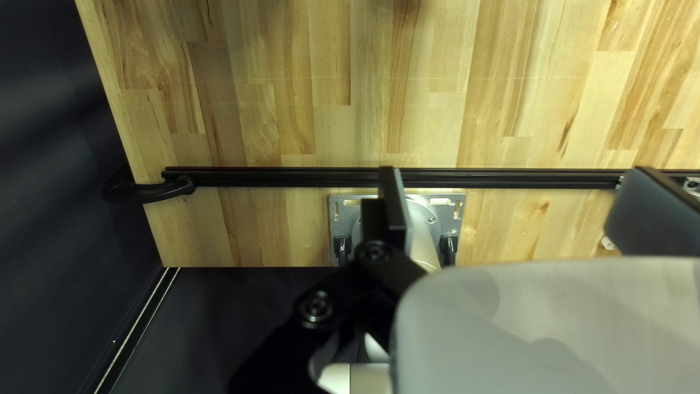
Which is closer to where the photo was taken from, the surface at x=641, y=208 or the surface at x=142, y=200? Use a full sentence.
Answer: Weighing the surface at x=641, y=208 against the surface at x=142, y=200 for camera distance, the nearer is the surface at x=641, y=208.
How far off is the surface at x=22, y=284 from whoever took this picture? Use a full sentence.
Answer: The depth of the surface at x=22, y=284 is 480 millimeters.
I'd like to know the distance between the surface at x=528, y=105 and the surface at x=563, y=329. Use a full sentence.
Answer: As the crow flies, the surface at x=528, y=105 to the surface at x=563, y=329 is 457 millimeters.
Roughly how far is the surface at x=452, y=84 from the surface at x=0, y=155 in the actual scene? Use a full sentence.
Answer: Measured point to point, the surface at x=452, y=84 and the surface at x=0, y=155 are 519 millimeters apart.
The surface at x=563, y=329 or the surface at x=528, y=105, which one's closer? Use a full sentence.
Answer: From the camera's viewpoint, the closer of the surface at x=528, y=105 and the surface at x=563, y=329 is the surface at x=563, y=329.
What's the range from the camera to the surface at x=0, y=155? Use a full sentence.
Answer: The camera sees the surface at x=0, y=155 at a depth of 431 millimeters.
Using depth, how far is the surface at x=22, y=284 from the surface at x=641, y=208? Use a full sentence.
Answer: The distance of the surface at x=22, y=284 from the surface at x=641, y=208 is about 622 millimeters.
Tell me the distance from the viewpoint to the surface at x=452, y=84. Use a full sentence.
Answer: Along the camera's viewing axis, the surface at x=452, y=84 is 452 millimeters out.
